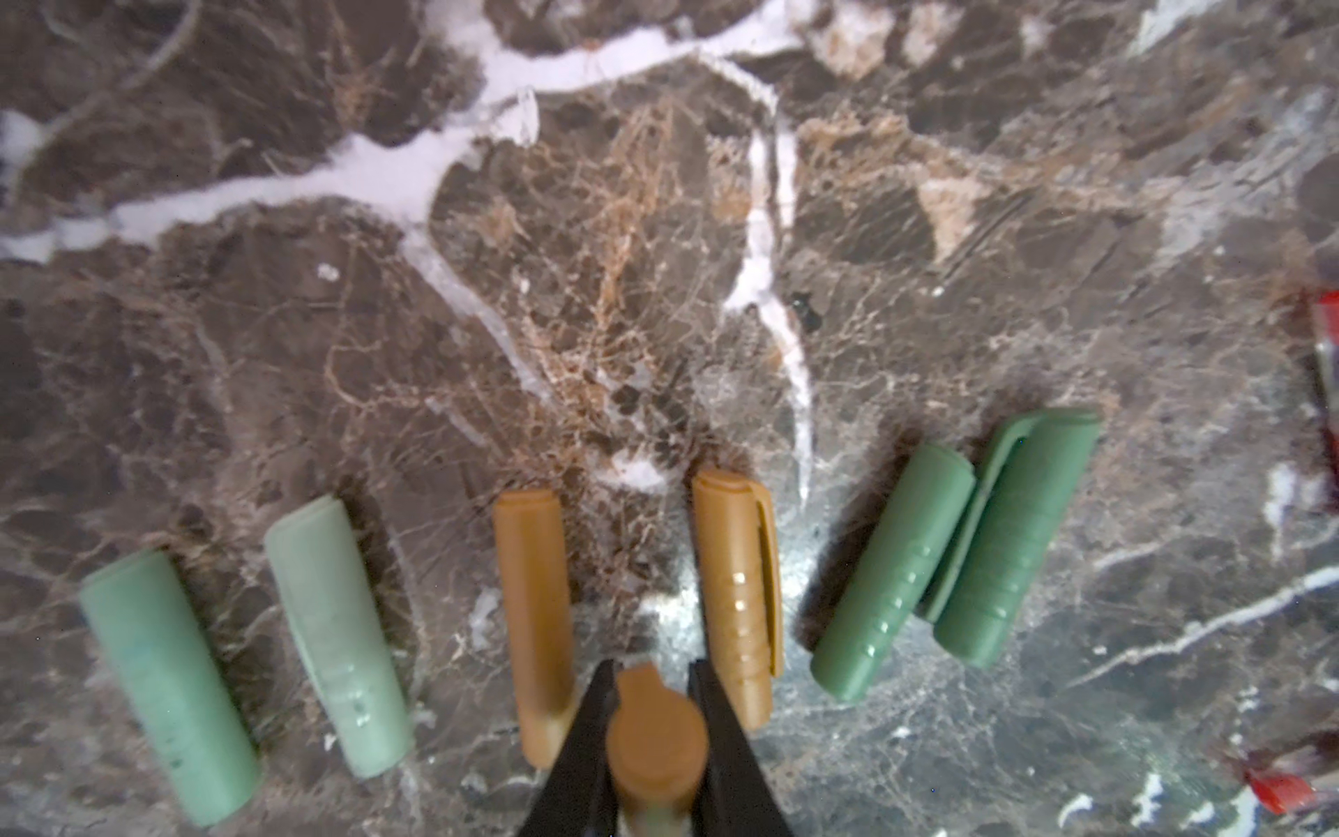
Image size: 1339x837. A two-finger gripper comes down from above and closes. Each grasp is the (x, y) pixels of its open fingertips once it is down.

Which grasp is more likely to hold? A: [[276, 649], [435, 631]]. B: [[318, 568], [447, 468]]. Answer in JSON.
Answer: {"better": "A", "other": "finger_hits_object"}

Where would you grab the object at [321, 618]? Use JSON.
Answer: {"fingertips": [[261, 639], [441, 610]]}

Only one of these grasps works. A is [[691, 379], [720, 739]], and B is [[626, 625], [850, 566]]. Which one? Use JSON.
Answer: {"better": "A", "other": "blocked"}

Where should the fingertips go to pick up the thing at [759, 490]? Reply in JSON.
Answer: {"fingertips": [[717, 405], [741, 717]]}

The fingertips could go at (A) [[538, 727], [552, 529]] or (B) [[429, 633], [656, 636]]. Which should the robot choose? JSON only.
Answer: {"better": "B", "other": "finger_hits_object"}

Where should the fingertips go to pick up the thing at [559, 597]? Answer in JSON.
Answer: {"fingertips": [[462, 608], [623, 596]]}

